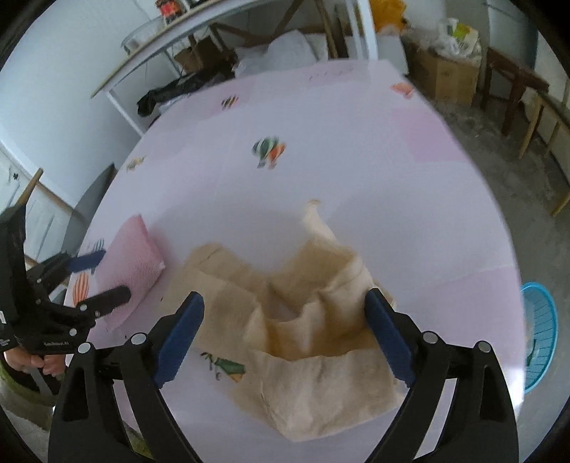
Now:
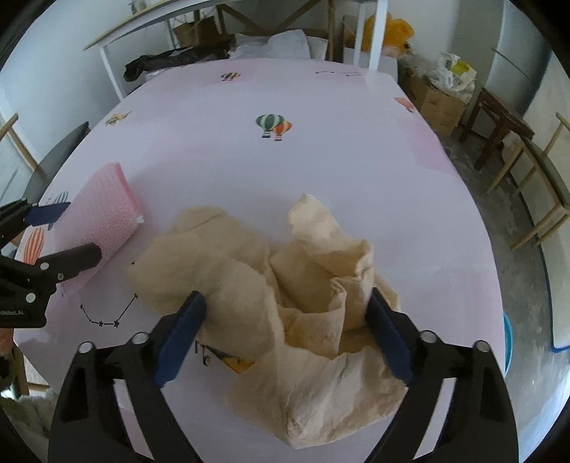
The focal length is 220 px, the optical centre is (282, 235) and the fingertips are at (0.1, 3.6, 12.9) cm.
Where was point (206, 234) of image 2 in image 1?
[208, 267]
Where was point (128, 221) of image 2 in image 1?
[152, 267]
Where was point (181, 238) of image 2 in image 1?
[190, 273]
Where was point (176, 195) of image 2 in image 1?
[188, 238]
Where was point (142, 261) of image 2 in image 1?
[166, 296]
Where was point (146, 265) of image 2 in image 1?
[169, 299]
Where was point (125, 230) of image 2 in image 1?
[151, 274]
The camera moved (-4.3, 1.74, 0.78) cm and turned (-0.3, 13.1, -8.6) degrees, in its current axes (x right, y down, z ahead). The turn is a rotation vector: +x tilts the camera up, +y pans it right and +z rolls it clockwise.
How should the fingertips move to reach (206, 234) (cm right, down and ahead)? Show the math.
Same point in image 1: (208, 267)
Lens distortion: small
Corrected for the turn = (208, 267) rotated by (0.3, -13.1, 8.6) degrees = (142, 253)
Disparity in x = 142 - 206 = -64 px
Pixels from centre = 142 - 282 = -140 px
Depth = (focal length * move right - pixels from centre * move ahead) / disparity = (220 * (-4.3) - (-140) * 0.78) / (-64) = (-946 - (-109.2)) / (-64) = -836.8 / (-64) = 13.1 cm
Right of the camera ~ -4.8 cm
Down from the camera ~ -0.1 cm
From the fingertips = (right, down, depth) - fingertips = (-4.8, -0.1, 13.1) - (0.1, 3.6, 12.9) = (-4.9, -3.7, 0.2) cm
If I closed now, would that point be between the fingertips? no
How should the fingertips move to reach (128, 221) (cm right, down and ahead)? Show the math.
Same point in image 1: (152, 267)
Lens distortion: large, but it has little effect on this depth
Corrected for the turn = (152, 267) rotated by (0.3, -13.1, 8.6) degrees = (68, 244)
Disparity in x = 68 - 128 = -60 px
Pixels from centre = 68 - 282 = -214 px
Depth = (focal length * move right - pixels from centre * move ahead) / disparity = (220 * (-4.3) - (-214) * 0.78) / (-60) = (-946 - (-166.92)) / (-60) = -779.08 / (-60) = 13.0 cm
Right of the camera ~ -11.2 cm
Down from the camera ~ -1.0 cm
From the fingertips = (right, down, depth) - fingertips = (-11.2, -1.0, 13.0) - (0.1, 3.6, 12.9) = (-11.3, -4.6, 0.1) cm
If I closed now, would that point be between the fingertips? no
